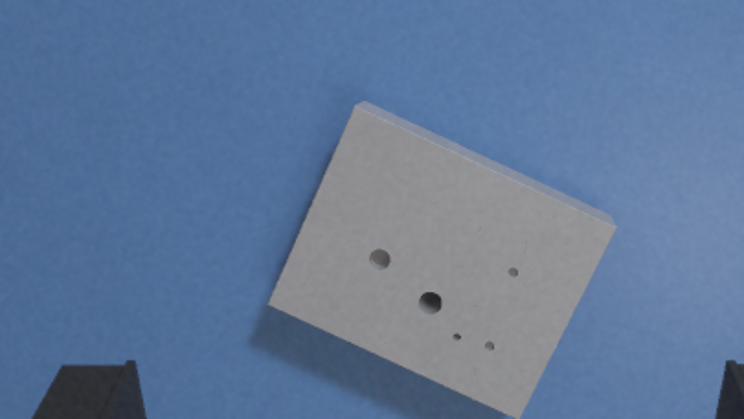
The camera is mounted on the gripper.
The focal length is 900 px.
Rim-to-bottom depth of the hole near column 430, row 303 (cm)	2.2 cm
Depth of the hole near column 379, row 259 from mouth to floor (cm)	0.8 cm
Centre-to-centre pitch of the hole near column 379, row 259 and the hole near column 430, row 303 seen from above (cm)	3.5 cm
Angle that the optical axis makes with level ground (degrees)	76°
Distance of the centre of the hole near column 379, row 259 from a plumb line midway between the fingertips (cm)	7.9 cm
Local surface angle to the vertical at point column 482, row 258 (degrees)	90°
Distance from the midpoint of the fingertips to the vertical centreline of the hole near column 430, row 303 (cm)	8.5 cm
